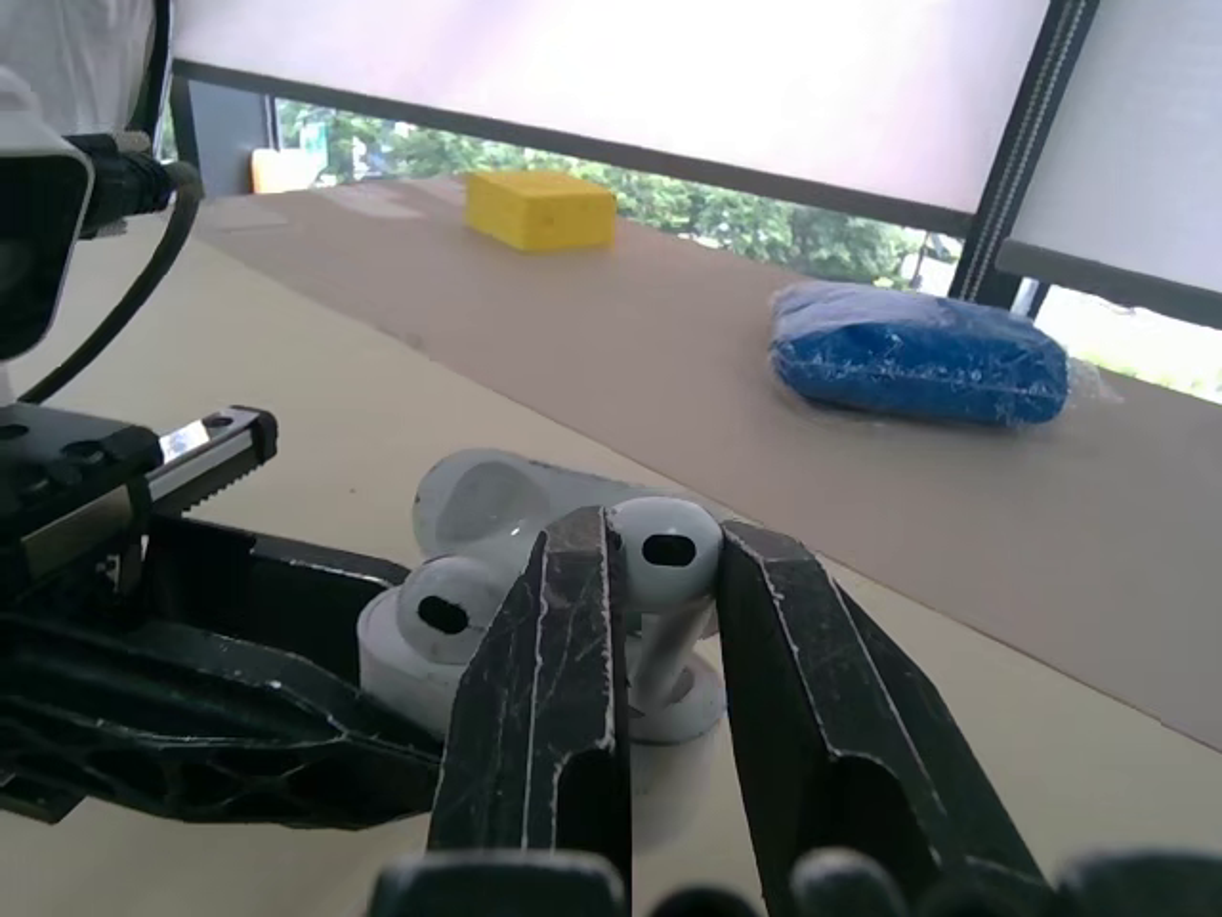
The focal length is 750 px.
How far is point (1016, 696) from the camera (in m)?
0.242
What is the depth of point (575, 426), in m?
0.368
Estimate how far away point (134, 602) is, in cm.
13.1
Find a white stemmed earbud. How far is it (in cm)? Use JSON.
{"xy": [422, 629], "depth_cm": 10.3}
